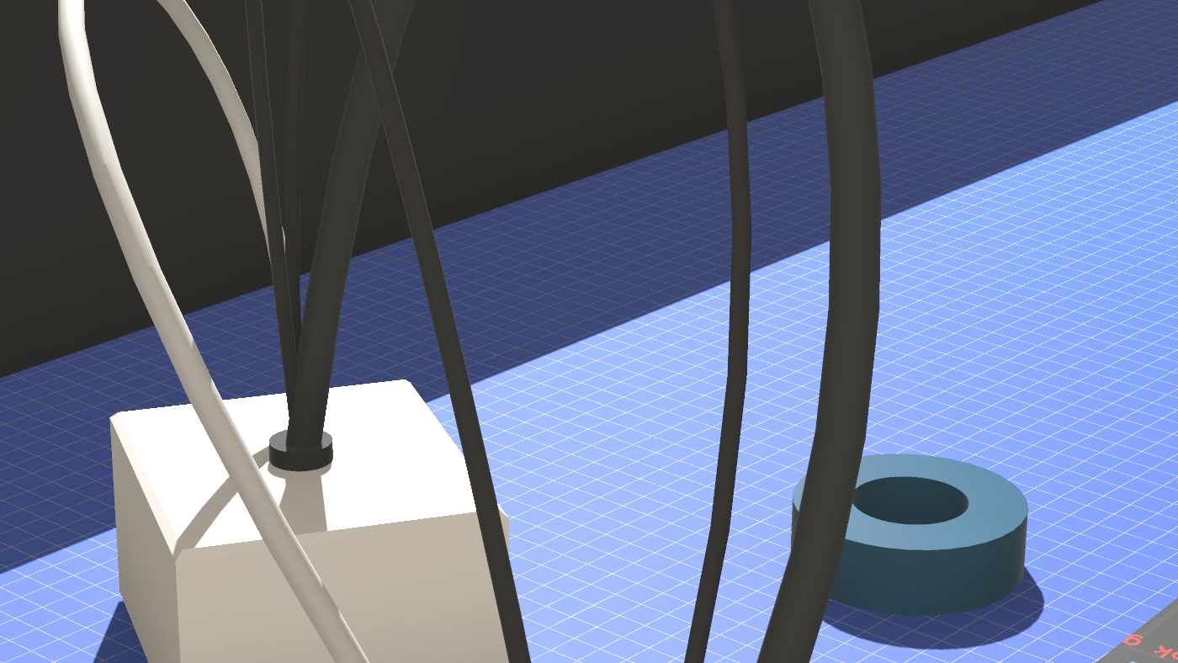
- Given the spot at (x=416, y=451) and the spot at (x=204, y=13), return the one closer to the camera.
- The spot at (x=416, y=451).
- Who's closer to the camera, the spot at (x=869, y=31) or the spot at (x=788, y=434)?
- The spot at (x=788, y=434).
- What depth does the camera see the spot at (x=963, y=533) at?
- Roughly 76.8 centimetres.
- How long would a straight line from the spot at (x=652, y=60) to the spot at (x=869, y=31) be?
- Roughly 15.0 centimetres.
- Tell me how far it is between the spot at (x=416, y=451) and the spot at (x=1108, y=144).
- Roughly 51.2 centimetres.
